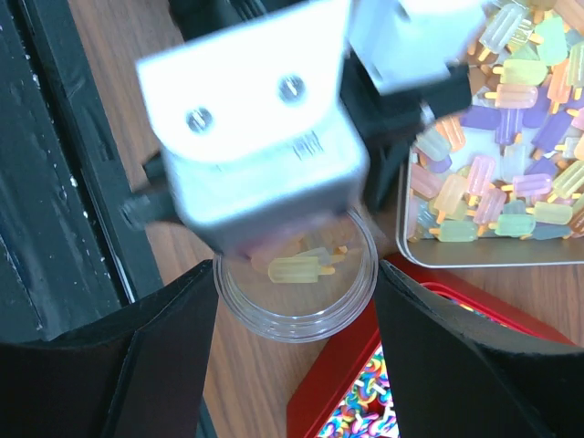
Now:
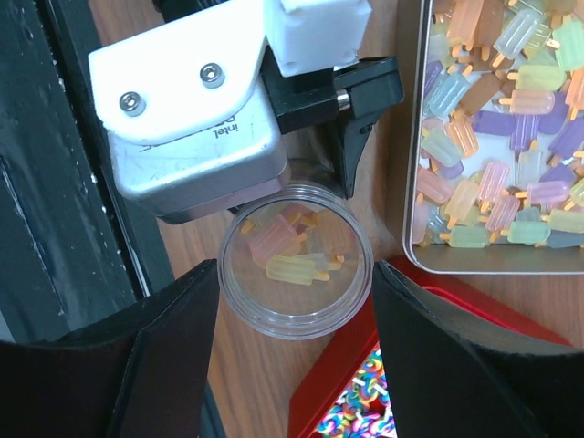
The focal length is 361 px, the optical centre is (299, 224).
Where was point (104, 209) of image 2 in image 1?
[86, 214]
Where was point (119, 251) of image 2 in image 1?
[102, 258]
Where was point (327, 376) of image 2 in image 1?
[326, 378]
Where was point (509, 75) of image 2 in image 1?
[494, 69]
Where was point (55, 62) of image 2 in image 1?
[28, 57]
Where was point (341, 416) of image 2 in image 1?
[340, 419]
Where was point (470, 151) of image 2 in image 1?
[457, 146]
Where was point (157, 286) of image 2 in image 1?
[144, 293]
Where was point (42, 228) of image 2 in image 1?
[16, 237]
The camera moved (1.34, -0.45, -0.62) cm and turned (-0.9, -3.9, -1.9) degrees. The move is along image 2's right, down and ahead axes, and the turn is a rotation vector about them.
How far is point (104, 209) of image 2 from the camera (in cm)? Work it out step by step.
Match in image 1: (86, 214)
Lens distortion: small
Corrected for the turn = (86, 214) rotated by (0.9, 3.9, 1.9) degrees = (118, 202)
Parallax in x = 118 − 104 = 14 px
Pixels from centre = 118 − 299 = -181 px
Depth = (focal length × move right − pixels from centre × move ahead) ÷ parallax = (361 × 1.34 − (-181) × (-0.62)) ÷ 14 = (483.74 − 112.22) ÷ 14 = 371.52 ÷ 14 = 26.5 cm
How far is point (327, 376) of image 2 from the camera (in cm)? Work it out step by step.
Match in image 1: (326, 378)
Lens distortion: small
Corrected for the turn = (326, 378) rotated by (0.9, 3.9, 1.9) degrees = (346, 374)
Parallax in x = 346 − 327 = 19 px
Pixels from centre = 346 − 299 = 47 px
Depth = (focal length × move right − pixels from centre × move ahead) ÷ parallax = (361 × 1.34 − 47 × (-0.62)) ÷ 19 = (483.74 − (-29.14)) ÷ 19 = 512.88 ÷ 19 = 27.0 cm
